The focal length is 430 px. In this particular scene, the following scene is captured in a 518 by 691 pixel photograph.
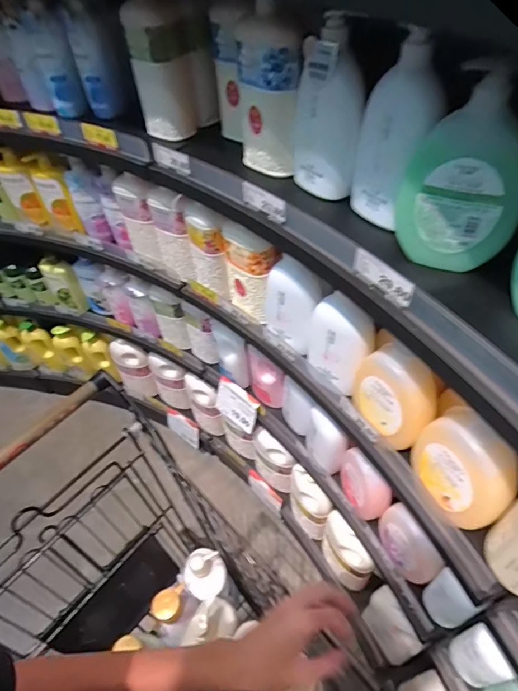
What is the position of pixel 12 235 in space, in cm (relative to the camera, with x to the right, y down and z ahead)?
(-70.9, -31.5, 122.4)

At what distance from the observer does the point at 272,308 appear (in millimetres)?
827

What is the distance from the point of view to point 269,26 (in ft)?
2.094

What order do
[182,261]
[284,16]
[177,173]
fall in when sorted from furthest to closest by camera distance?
[182,261]
[177,173]
[284,16]

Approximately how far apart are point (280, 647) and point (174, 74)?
3.051 ft

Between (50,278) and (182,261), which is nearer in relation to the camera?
(182,261)

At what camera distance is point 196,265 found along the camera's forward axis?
0.948m

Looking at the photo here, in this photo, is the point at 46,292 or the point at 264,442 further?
the point at 46,292

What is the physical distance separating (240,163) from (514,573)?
744 mm

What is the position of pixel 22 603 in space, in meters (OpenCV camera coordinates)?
(-0.348, 0.379, 0.628)

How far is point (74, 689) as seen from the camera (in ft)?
1.210

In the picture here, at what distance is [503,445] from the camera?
50.1 cm

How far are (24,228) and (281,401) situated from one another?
34.04 inches

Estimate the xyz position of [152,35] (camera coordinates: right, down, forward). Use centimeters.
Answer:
(-19.3, -56.2, 77.4)

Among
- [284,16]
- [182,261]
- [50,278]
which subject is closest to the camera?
[284,16]

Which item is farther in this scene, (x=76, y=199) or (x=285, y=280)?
(x=76, y=199)

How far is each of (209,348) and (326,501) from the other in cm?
52.7

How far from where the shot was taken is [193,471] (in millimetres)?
1516

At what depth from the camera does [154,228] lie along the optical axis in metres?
0.945

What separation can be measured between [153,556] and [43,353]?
1.132 m

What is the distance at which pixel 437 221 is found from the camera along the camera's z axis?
0.507 m

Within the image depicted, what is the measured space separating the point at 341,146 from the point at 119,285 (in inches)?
34.49

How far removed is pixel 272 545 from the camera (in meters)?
1.409
